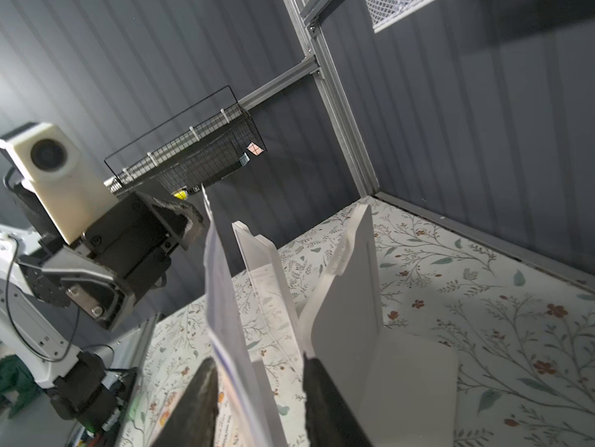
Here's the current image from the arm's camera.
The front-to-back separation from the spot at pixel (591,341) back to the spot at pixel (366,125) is 392 mm.
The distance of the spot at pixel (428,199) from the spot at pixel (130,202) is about 606 mm.
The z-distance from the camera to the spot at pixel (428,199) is 646 mm.
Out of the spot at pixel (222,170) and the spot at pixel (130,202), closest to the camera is the spot at pixel (130,202).
